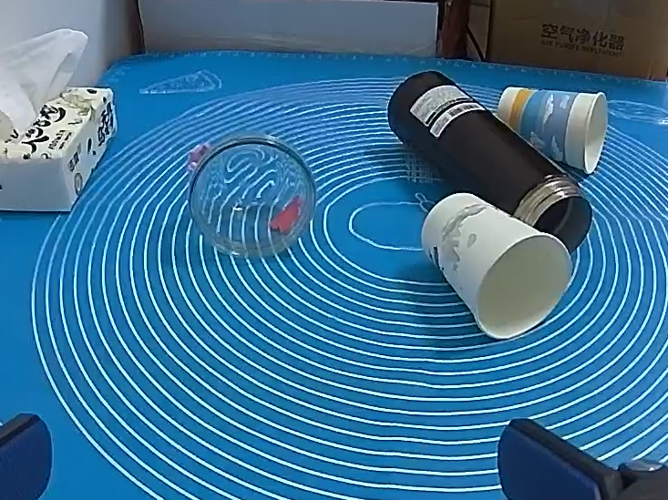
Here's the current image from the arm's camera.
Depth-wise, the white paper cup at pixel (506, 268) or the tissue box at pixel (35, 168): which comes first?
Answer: That would be the white paper cup.
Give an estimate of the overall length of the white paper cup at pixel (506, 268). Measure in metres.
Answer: Approximately 0.094 m.
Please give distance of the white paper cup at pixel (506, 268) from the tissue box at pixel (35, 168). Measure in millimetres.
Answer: Looks like 344 mm.
